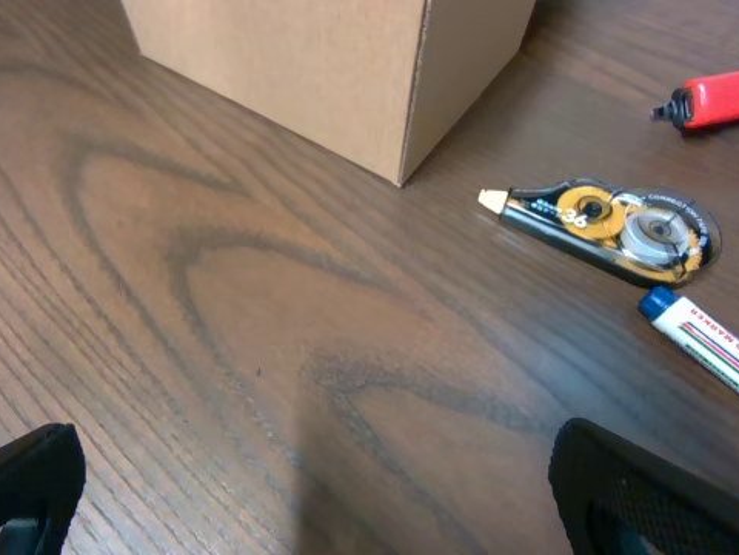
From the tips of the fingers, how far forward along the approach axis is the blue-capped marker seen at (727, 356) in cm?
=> 8.3 cm
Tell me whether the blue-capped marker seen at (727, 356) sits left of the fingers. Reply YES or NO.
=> NO
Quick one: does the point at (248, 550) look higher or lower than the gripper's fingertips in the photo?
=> lower
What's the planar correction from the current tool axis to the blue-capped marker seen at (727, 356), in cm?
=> 15.3 cm right; 3.2 cm down
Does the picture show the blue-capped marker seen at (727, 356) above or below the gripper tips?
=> above
